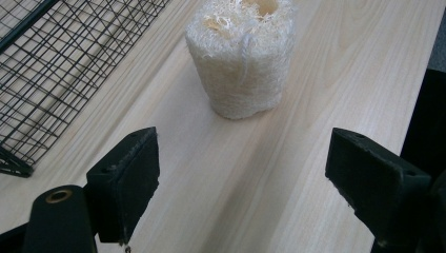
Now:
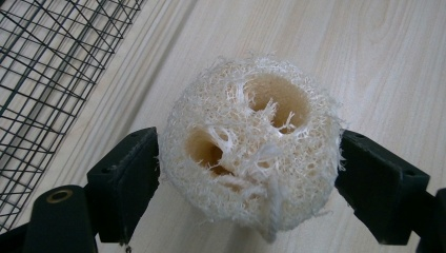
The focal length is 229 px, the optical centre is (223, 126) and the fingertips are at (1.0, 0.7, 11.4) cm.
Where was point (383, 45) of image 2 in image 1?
[362, 22]
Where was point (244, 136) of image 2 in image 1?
[236, 20]
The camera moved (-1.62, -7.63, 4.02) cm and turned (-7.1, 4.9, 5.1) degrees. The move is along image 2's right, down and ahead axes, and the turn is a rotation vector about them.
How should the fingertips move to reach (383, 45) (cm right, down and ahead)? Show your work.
Same point in image 1: (362, 22)
Lens distortion: small
With the camera's turn undone = (362, 22) rotated by (7.1, -4.9, -5.1) degrees = (334, -20)
Shift in y = -20 - 45 = -65 px
Pixels from centre = -20 - 126 = -146 px
Depth = (focal length * move down - pixels from centre * move ahead) / shift = (229 * (-7.63) - (-146) * 4.02) / (-65) = (-1747.27 - (-586.92)) / (-65) = -1160.35 / (-65) = 17.9 cm
Right of the camera ~ 12.7 cm
Down from the camera ~ -6.3 cm
From the fingertips = (right, down, depth) - fingertips = (12.7, -6.3, 17.9) - (1.0, 0.7, 11.4) = (11.7, -7.0, 6.5) cm
Would closing now pinch that exact spot? no
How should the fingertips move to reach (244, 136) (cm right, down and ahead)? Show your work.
Same point in image 1: (236, 20)
Lens distortion: small
With the camera's turn undone = (236, 20) rotated by (7.1, -4.9, -5.1) degrees = (205, -17)
Shift in y = -17 - 136 = -153 px
Pixels from centre = -17 - 126 = -143 px
Depth = (focal length * move down - pixels from centre * move ahead) / shift = (229 * (-7.63) - (-143) * 4.02) / (-153) = (-1747.27 - (-574.86)) / (-153) = -1172.41 / (-153) = 7.7 cm
Right of the camera = (x - centre x) * depth / focal length = (244 - 223) * 7.7 / 229 = 0.7 cm
Down from the camera = (y - centre y) * depth / focal length = (136 - 126) * 7.7 / 229 = 0.3 cm
From the fingertips = (right, down, depth) - fingertips = (0.7, 0.3, 7.7) - (1.0, 0.7, 11.4) = (-0.3, -0.4, -3.7) cm
Would closing now pinch that exact spot? maybe
